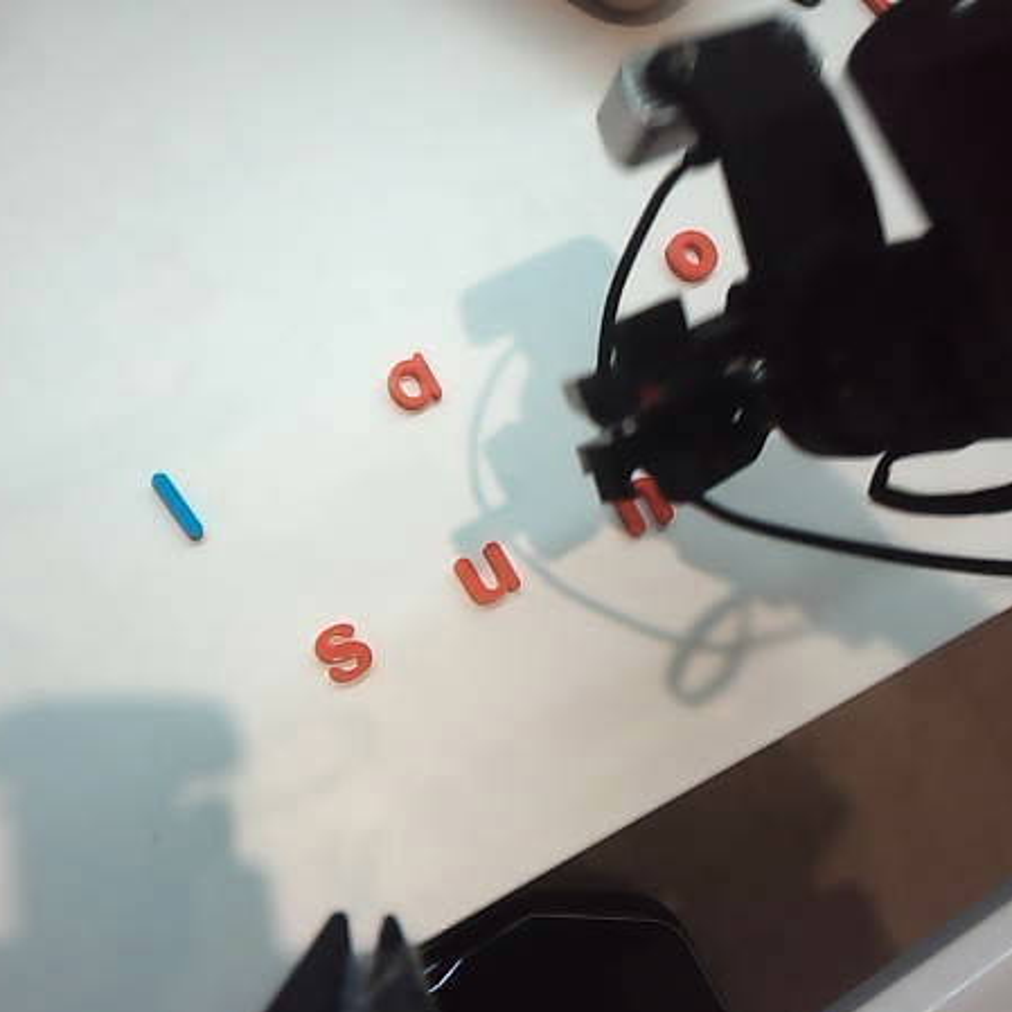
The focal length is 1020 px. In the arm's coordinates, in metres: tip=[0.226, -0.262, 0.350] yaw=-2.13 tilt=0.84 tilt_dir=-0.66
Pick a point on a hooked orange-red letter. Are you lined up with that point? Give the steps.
Hooked orange-red letter: pixel (348, 654)
Going straight down, the gripper lands at: (328, 908)
Error right in the picture ≈ 0.001 m
Error up in the picture ≈ 0.098 m
Picture right, in the arm's axes = (cos(yaw), sin(yaw)) = (cos(-2.13), sin(-2.13)) = (-0.531, -0.848)
Picture up, in the arm's axes = (-sin(yaw), cos(yaw)) = (0.848, -0.531)
Move = error right * picture right + error up * picture up = 0.001 * (-0.531, -0.848) + 0.098 * (0.848, -0.531) = (0.083, -0.053) m
Target = tip + move = (0.226, -0.262) + (0.083, -0.053) = (0.309, -0.315) m
Length of the move = sqrt(0.083^2 + (-0.053)^2) = 0.098 m
Lined up (within 0.02 m)? 0.098 >= 0.02, so no
